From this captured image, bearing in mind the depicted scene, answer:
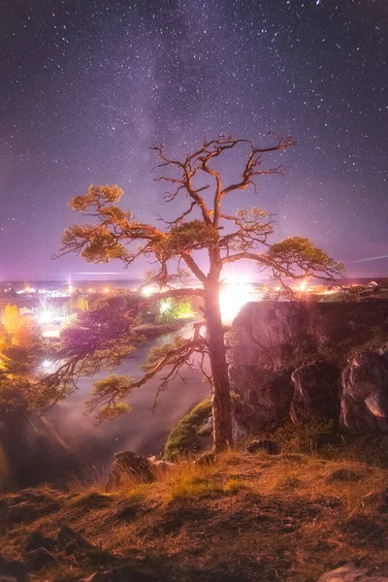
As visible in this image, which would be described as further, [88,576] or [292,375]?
[292,375]

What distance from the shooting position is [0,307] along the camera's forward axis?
6700 centimetres

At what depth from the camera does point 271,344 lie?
1571 cm

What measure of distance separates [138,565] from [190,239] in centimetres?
638

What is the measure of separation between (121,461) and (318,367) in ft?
24.7

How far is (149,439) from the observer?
67.3ft

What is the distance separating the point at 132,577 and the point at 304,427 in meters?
9.03

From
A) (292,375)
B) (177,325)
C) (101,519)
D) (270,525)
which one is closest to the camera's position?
(270,525)

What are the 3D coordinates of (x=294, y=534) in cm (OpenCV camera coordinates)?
(138, 335, 451)

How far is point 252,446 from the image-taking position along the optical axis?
945 centimetres

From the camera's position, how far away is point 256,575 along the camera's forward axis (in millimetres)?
3760

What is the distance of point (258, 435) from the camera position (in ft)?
44.1

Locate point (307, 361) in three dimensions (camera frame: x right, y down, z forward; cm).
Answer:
(441, 275, 1283)

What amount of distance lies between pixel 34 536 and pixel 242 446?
8953 mm

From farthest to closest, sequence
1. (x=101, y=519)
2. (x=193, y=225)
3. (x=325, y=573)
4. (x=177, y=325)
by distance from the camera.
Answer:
(x=177, y=325)
(x=193, y=225)
(x=101, y=519)
(x=325, y=573)

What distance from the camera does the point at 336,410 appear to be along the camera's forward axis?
11.0 m

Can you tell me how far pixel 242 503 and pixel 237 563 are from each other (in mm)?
1622

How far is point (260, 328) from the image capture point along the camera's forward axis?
16.6 meters

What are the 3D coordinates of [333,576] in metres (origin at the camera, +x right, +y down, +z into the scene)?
(1.44, 2.96, 3.41)

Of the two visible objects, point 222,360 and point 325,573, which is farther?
point 222,360

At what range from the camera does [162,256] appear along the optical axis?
29.3ft

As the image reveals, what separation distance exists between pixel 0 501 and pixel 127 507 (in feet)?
11.7
